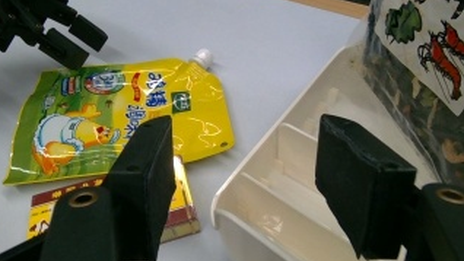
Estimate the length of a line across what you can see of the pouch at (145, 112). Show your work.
Real size ≈ 20.0 cm
Endpoints: (15, 131), (225, 102)
Apparent size = √((225 − 15)² + (131 − 102)²) = 212 px
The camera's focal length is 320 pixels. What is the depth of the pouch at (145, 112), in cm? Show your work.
Depth = focal length × real size ÷ apparent size = 320 × 20.0 ÷ 212 = 30.2 cm
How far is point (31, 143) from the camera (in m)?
0.287
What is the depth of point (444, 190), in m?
0.067
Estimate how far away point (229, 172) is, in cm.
27.3
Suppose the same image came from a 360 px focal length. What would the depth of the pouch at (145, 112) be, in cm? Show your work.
Depth = focal length × real size ÷ apparent size = 360 × 20.0 ÷ 212 = 34.0 cm
